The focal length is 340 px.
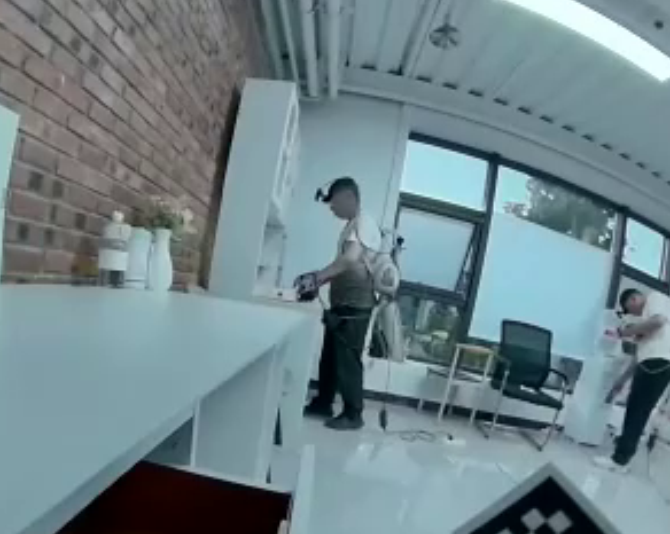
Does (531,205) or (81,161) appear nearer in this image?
(81,161)

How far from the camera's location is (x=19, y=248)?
0.592 metres

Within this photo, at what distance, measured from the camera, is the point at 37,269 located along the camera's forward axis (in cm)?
64.8

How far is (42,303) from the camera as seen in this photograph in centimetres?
39.3

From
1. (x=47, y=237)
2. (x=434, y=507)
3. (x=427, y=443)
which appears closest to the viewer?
(x=47, y=237)

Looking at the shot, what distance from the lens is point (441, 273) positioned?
336.1 cm

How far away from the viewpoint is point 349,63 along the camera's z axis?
3081 mm

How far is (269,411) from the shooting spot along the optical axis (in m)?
1.083

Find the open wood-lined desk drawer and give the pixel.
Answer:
(150, 519)

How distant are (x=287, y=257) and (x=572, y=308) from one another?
9.524ft

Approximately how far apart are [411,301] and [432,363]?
2.031 ft

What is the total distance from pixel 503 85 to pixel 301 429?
3.167 m

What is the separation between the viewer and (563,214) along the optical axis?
343.0 centimetres

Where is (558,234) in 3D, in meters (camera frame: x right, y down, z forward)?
(2.264, -0.430, 3.408)

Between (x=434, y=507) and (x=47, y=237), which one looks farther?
(x=434, y=507)

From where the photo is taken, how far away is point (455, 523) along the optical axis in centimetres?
114.7

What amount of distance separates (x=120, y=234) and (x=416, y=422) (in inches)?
93.87

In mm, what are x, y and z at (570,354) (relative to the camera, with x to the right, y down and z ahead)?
(2492, 765, 3288)
